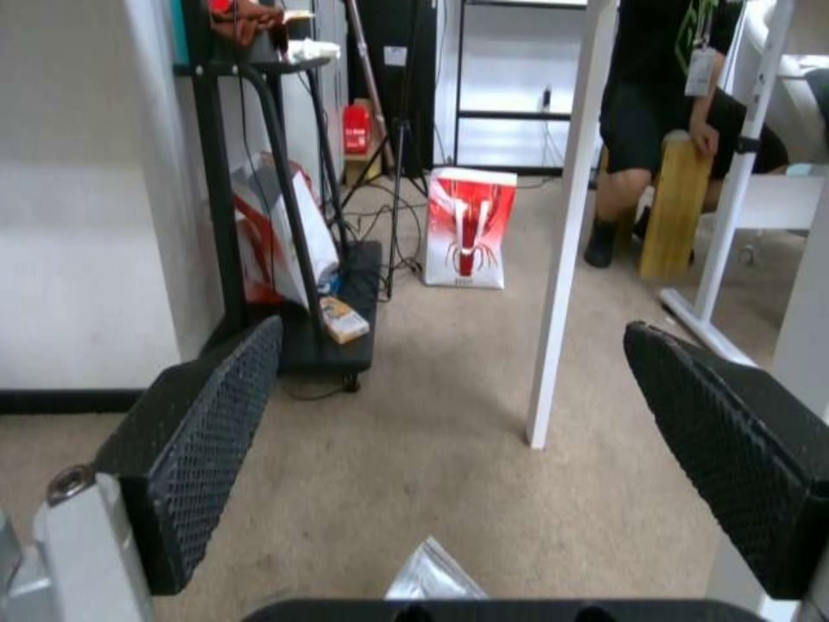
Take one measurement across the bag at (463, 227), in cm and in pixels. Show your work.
Real size ≈ 26.8 cm
Edges: (428, 225), (505, 230)
Size in the image = √((505 − 428)² + (230 − 225)²) = 77 px
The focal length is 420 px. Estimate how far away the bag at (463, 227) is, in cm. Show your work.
Distance = focal length × real size ÷ size in the image = 420 × 26.8 ÷ 77 = 146.2 cm
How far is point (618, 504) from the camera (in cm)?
79.7
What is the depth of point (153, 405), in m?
0.08
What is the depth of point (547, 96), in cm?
275.9
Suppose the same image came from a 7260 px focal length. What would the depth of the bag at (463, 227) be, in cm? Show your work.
Distance = focal length × real size ÷ size in the image = 7260 × 26.8 ÷ 77 = 2526.9 cm
